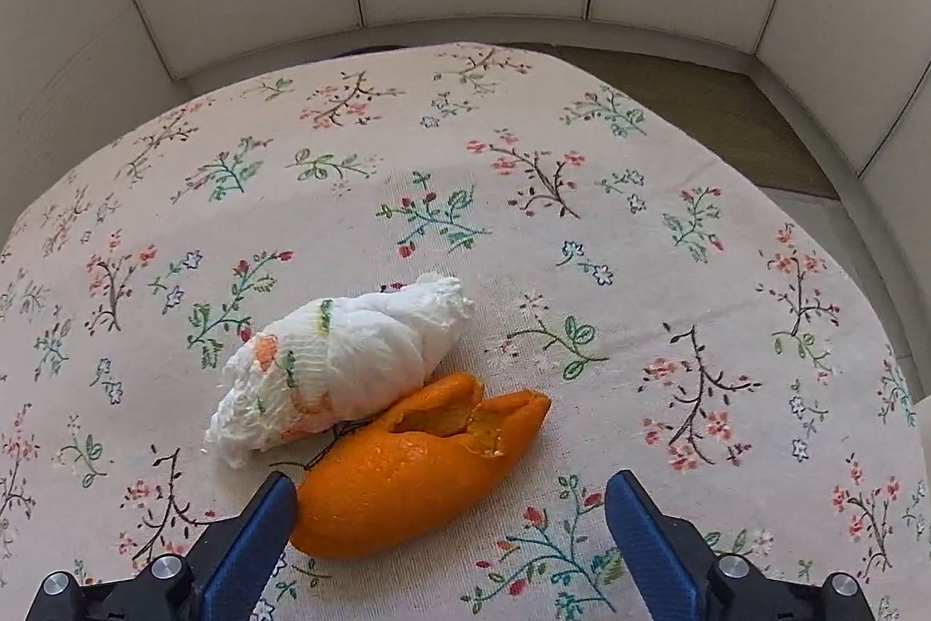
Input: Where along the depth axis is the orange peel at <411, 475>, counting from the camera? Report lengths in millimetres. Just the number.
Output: 113
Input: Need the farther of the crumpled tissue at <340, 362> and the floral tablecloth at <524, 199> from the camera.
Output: floral tablecloth
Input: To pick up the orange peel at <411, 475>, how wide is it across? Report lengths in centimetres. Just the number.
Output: 3.6
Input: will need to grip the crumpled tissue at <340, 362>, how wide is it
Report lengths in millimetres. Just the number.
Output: 36
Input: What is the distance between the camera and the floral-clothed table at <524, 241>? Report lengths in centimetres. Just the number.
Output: 16.2
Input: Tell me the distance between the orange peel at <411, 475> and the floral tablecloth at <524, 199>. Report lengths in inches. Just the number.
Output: 4.7
